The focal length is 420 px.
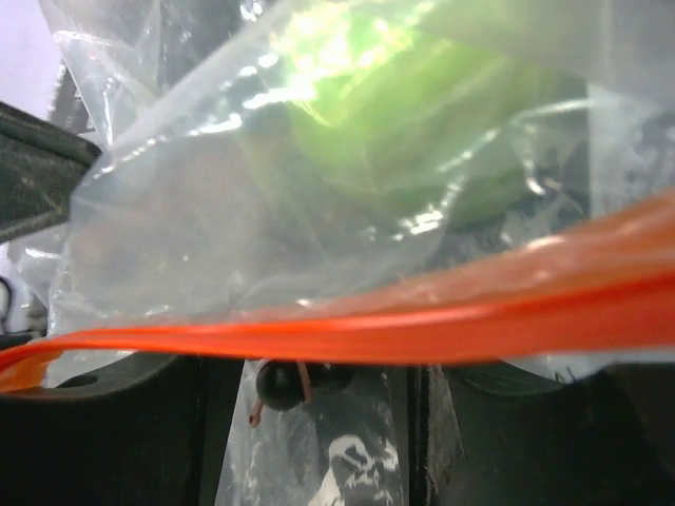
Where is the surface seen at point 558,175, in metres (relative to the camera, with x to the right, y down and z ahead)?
(0.067, -0.025, 0.125)

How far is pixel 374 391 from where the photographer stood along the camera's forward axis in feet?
0.52

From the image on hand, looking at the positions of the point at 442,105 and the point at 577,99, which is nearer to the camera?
the point at 577,99

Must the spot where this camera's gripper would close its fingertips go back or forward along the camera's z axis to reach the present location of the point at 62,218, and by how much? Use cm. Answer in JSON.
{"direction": "back", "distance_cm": 4.3}

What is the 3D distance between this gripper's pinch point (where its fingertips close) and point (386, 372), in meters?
0.04

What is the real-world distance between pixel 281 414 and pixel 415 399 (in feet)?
0.36

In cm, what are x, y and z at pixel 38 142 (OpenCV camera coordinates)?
(-7.3, -2.8, 9.9)

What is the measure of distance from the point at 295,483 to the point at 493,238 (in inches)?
5.30

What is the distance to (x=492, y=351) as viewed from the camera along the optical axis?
9.9cm

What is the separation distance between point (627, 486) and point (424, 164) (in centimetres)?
12.7

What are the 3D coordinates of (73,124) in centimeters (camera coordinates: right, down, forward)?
(-28.9, -14.4, 44.8)

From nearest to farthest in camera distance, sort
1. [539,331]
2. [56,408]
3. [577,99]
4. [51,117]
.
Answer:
1. [56,408]
2. [539,331]
3. [577,99]
4. [51,117]

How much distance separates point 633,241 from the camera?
0.359 feet

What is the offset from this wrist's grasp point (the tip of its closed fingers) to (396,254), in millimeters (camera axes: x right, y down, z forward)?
(30, -18, 7)

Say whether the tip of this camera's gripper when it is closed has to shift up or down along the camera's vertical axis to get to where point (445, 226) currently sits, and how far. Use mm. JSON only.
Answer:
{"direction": "up", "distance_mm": 28}

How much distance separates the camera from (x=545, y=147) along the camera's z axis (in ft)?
0.42

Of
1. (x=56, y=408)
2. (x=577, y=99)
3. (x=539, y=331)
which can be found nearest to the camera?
(x=56, y=408)

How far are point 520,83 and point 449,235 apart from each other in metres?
0.05

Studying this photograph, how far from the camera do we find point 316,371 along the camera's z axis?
0.16 metres

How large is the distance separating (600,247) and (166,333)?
0.12 metres

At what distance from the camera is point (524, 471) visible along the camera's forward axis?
5.1cm

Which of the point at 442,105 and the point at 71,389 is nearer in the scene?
the point at 71,389

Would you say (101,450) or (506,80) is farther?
(506,80)

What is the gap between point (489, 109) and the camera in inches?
5.40

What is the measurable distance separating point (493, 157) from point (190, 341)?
108 mm

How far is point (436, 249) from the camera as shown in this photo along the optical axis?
5.83 inches

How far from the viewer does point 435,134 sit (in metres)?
0.15
